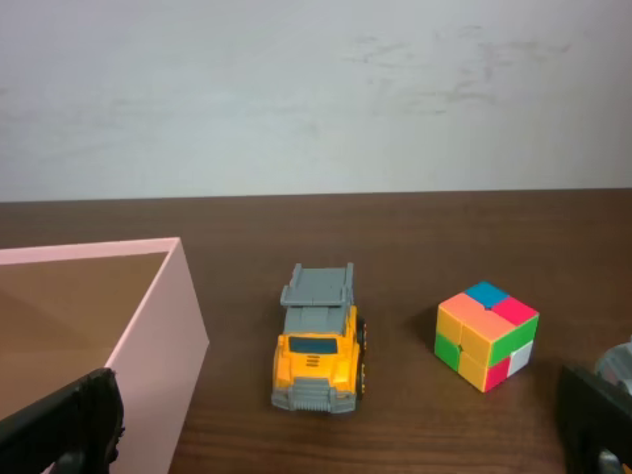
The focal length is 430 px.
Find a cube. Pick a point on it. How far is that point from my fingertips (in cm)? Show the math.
Where the fingertips would meet: at (325, 392), depth ≈ 9.5 cm
Cube: at (486, 323), depth ≈ 29.1 cm
Ahead = object depth − fingertip depth = 29.1 − 9.5 = 19.6 cm
Right of the fingertips ≈ 10.9 cm
Down from the fingertips ≈ 2.5 cm
Total distance = √(ahead² + right² + down²) = √(19.6² + 10.9² + 2.5²) = 22.6 cm
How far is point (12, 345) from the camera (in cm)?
36.1
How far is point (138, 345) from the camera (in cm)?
23.2
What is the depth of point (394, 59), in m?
0.542
